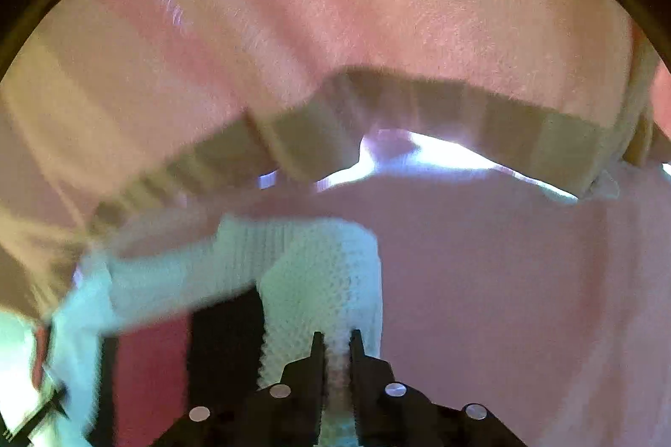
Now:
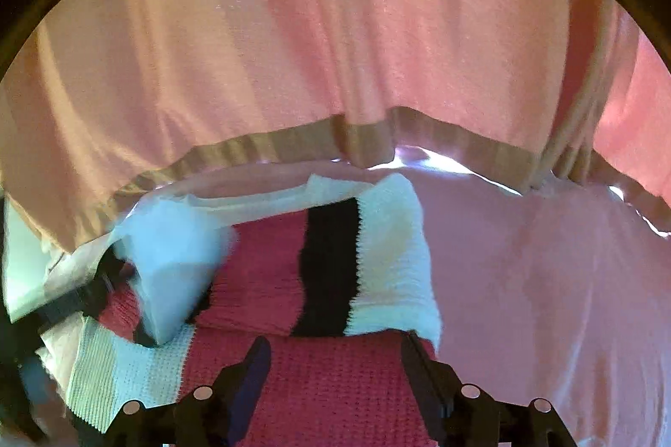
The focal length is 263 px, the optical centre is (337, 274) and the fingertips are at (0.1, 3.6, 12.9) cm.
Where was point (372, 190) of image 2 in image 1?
[285, 260]
